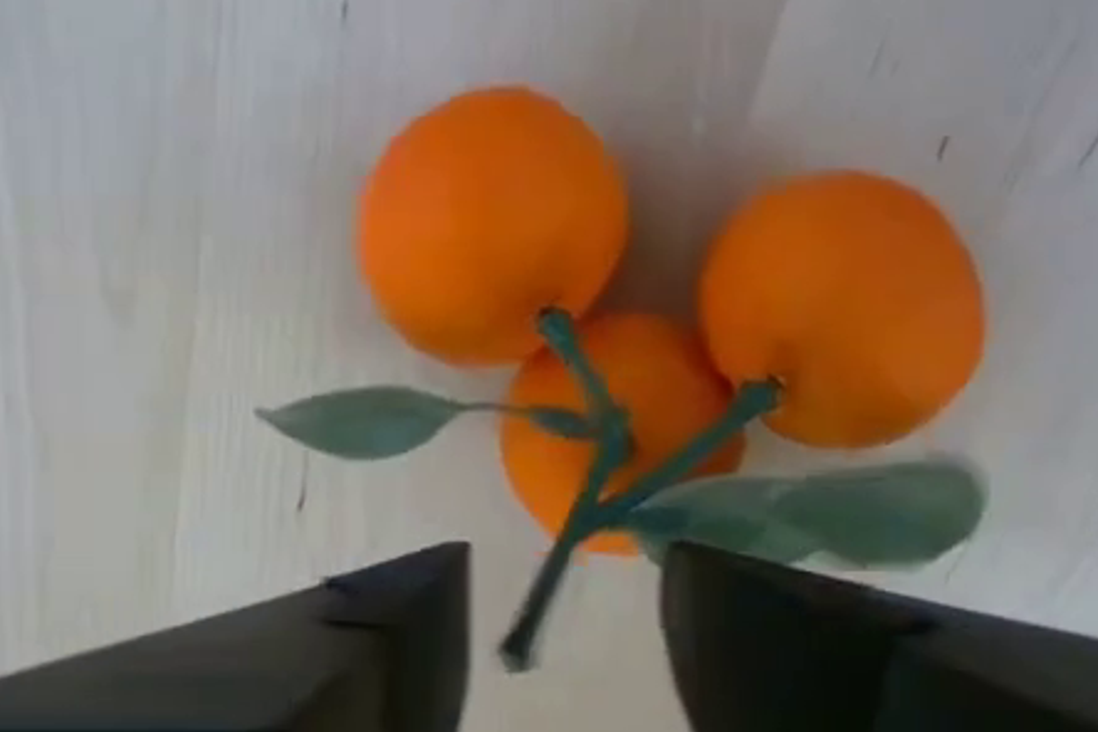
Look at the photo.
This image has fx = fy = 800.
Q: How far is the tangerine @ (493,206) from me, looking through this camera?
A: Around 11.2 cm.
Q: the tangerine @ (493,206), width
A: Roughly 4.1 cm.
